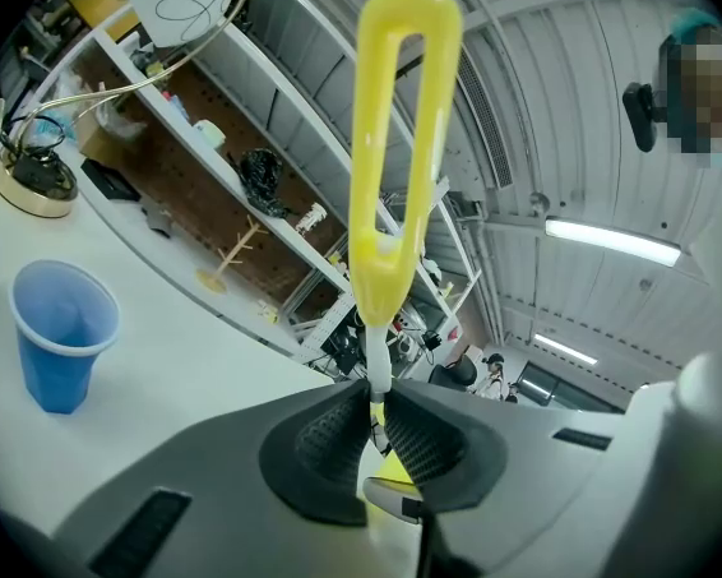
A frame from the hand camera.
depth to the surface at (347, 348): 1.2 meters
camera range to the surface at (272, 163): 0.7 meters
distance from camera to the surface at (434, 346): 1.5 meters
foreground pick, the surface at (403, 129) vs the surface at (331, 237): the surface at (403, 129)
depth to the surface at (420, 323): 1.5 meters
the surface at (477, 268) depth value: 2.5 meters
